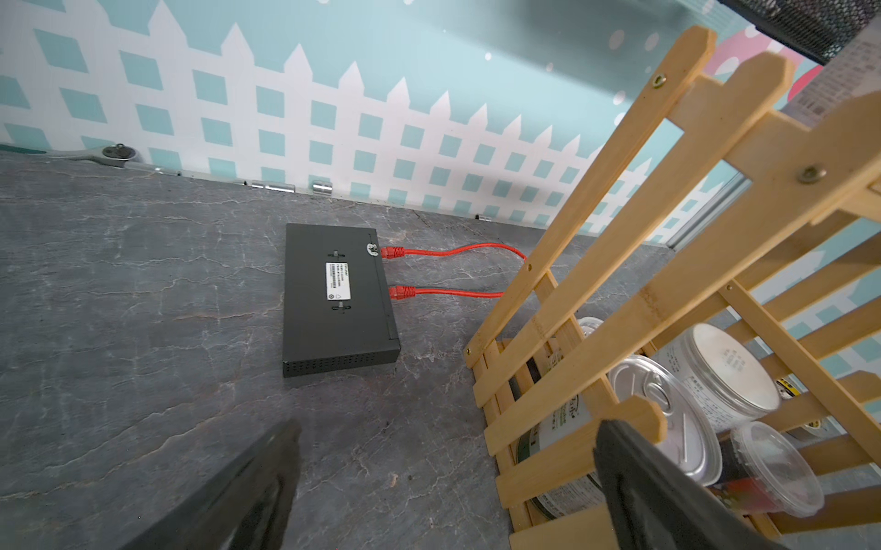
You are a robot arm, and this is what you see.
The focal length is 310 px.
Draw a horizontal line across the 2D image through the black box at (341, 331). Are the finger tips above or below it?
The finger tips appear below the black box at (341, 331) in the 2D image.
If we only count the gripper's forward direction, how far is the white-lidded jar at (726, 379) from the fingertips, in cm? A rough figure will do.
Roughly 13 cm ahead of the tips.
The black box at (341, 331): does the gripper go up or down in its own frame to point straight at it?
In the gripper frame, pointing straight at the black box at (341, 331) requires the gripper to move down.
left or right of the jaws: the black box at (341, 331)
That's left.
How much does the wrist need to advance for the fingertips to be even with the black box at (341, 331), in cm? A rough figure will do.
16 cm more.
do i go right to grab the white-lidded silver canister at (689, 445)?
yes
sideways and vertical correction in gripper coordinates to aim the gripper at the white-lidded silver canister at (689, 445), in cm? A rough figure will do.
You'd move 15 cm right and 9 cm down.
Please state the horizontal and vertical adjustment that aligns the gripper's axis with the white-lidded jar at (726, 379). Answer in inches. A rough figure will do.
It's 9 in right and 4 in down in the gripper's frame.
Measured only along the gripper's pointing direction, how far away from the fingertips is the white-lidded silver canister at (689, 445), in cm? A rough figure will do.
Approximately 6 cm.
